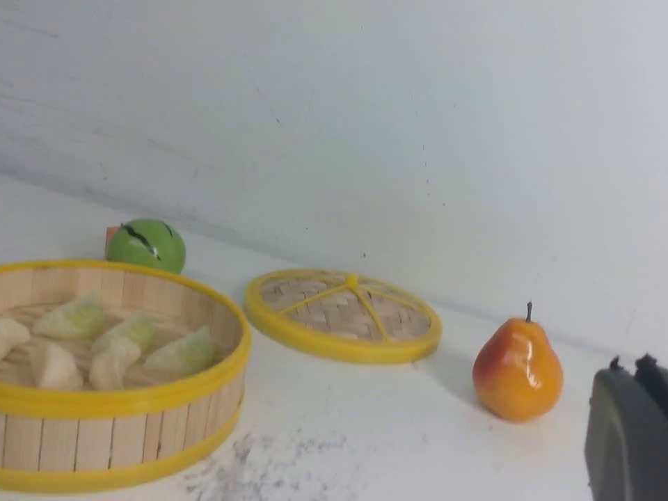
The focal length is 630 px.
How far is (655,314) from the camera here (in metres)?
0.70

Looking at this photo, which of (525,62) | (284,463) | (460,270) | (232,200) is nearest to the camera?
(284,463)

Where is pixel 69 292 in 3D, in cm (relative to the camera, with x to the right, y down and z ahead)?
(-21.7, 3.5, 54.0)

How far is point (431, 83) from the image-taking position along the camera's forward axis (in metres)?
0.73

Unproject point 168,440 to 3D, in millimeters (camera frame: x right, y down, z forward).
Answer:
(-103, 119, 404)

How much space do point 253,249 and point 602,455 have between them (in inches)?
31.49

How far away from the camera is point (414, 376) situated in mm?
602

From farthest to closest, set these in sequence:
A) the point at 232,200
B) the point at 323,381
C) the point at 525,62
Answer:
the point at 232,200, the point at 525,62, the point at 323,381

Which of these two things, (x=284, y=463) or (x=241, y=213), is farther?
(x=241, y=213)

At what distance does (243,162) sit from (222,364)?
0.47m

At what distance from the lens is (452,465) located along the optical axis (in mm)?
468

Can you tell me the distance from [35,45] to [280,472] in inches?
29.80

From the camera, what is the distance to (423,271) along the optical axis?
79.0 centimetres

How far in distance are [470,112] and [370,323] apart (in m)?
0.28

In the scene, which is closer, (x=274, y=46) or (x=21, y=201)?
(x=274, y=46)

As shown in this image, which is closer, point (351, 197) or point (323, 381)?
point (323, 381)

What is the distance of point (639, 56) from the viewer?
2.129 feet

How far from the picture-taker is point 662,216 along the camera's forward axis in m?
0.67

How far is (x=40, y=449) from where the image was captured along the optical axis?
0.37 meters

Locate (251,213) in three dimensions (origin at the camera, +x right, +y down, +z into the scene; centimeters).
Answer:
(-11.1, -4.9, 86.6)

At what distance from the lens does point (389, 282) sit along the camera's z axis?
81.2 cm

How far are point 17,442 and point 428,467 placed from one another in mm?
270

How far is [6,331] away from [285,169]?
0.43 metres
